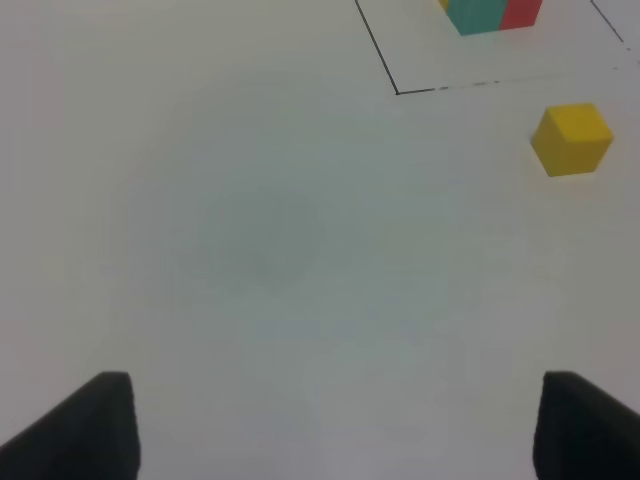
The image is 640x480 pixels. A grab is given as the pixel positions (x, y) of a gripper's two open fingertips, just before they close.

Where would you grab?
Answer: [[513, 152], [616, 147]]

